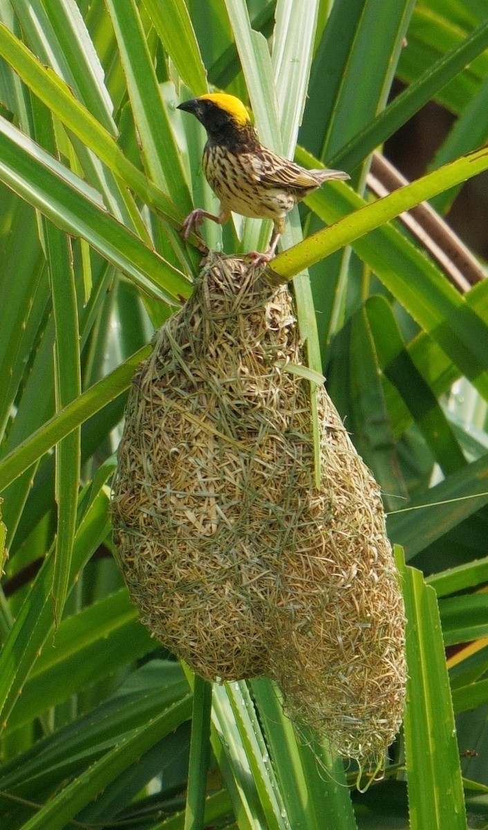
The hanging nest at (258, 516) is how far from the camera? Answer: approx. 81.1 cm
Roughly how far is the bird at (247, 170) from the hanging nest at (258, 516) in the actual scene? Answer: approx. 20.3 cm
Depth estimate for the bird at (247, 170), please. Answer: approx. 83.1 cm
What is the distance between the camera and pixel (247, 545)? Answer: approx. 81.5 cm
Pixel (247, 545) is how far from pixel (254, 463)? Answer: approx. 4.9 cm
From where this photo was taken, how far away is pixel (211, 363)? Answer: approx. 79.7 cm
